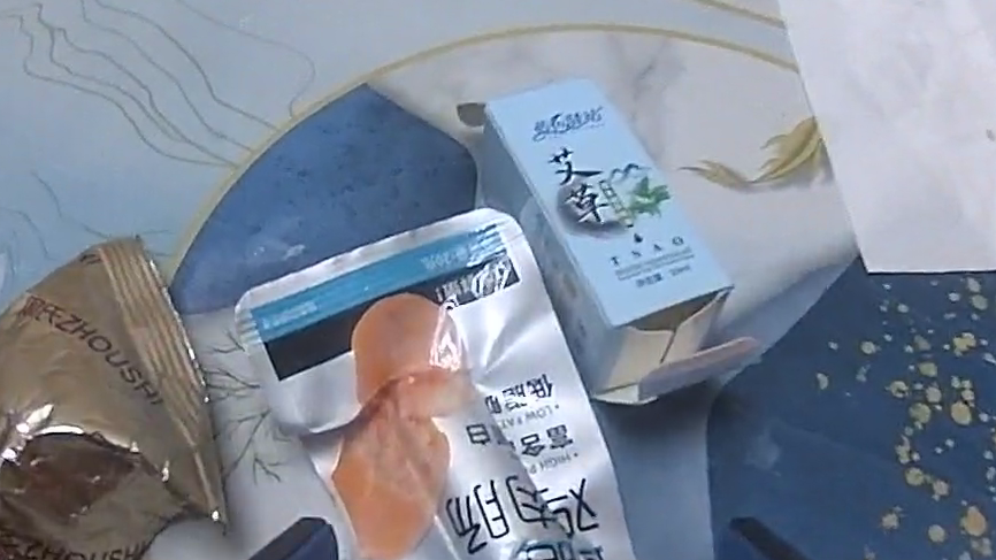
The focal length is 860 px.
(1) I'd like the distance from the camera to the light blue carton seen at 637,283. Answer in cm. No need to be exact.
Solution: Depth: 18 cm.
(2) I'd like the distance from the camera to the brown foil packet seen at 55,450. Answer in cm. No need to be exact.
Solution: Depth: 15 cm.
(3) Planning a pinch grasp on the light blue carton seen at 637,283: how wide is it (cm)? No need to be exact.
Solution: That'd be about 3 cm.
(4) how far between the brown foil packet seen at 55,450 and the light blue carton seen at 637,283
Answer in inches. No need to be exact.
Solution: Close to 5 in.
